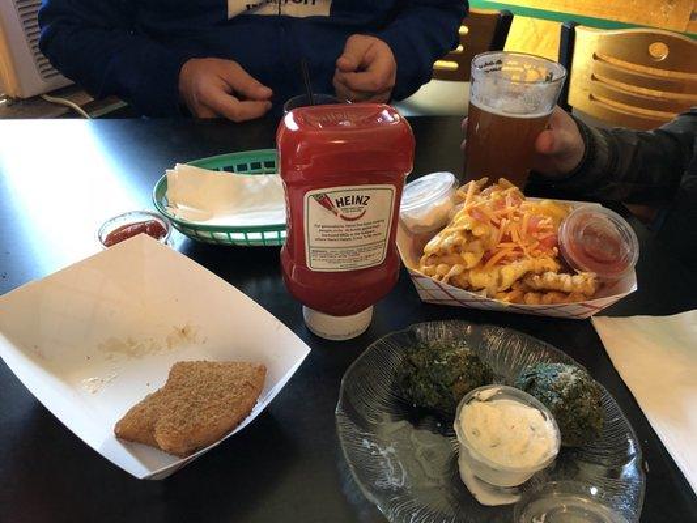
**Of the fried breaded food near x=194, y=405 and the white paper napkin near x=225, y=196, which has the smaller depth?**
The fried breaded food

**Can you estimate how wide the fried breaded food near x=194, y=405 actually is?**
61 millimeters

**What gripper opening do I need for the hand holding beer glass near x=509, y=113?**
77 millimeters

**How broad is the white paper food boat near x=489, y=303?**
106 millimeters

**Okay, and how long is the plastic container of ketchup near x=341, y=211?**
166 millimeters

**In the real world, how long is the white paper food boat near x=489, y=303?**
187 millimeters

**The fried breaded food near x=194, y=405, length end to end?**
112 millimeters

